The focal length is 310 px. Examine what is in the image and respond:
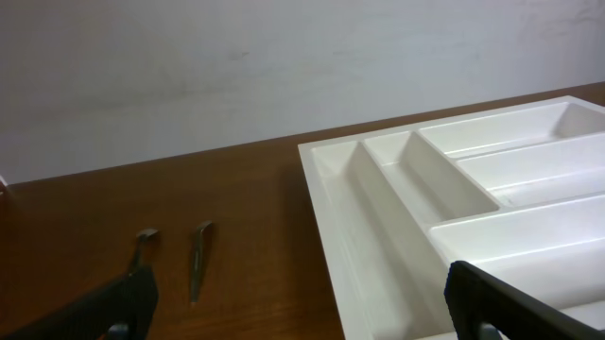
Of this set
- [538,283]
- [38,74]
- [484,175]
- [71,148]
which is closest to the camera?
[538,283]

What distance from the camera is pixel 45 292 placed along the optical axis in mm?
335

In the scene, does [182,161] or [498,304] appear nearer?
[498,304]

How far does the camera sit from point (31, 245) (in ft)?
1.361

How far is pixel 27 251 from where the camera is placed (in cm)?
40.3

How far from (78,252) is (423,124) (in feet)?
1.659

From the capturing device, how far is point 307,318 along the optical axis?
26.6 centimetres

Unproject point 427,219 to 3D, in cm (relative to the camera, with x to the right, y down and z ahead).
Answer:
(14.2, 5.6, 35.3)

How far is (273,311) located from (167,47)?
17.98 inches

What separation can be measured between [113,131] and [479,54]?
708mm

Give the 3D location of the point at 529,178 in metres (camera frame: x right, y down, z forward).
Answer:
(0.286, 0.010, 0.384)

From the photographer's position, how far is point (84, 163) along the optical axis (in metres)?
0.584

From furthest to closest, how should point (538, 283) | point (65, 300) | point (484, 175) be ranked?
point (484, 175)
point (65, 300)
point (538, 283)

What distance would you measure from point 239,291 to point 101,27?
476 millimetres

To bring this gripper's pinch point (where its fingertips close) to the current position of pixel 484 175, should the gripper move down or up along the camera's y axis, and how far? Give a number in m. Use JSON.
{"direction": "up", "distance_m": 0.028}

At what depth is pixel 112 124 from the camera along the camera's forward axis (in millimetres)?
558

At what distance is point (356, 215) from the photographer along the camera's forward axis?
1.232ft

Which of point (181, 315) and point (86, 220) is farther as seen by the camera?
point (86, 220)

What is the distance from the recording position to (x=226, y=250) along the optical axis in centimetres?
35.2

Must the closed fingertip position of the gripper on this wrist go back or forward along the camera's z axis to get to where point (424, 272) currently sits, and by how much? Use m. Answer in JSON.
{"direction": "forward", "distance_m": 0.178}

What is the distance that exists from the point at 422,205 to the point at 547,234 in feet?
0.408

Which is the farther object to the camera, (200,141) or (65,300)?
(200,141)

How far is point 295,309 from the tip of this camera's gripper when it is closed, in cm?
20.2

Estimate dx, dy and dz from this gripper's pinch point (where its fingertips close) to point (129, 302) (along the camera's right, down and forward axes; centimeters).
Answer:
(-4.5, 0.2, -1.4)

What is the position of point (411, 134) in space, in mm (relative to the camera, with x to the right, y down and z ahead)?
(158, -53, 450)

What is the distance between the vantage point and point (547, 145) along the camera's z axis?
371 millimetres

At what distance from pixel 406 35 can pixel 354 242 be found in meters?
0.412
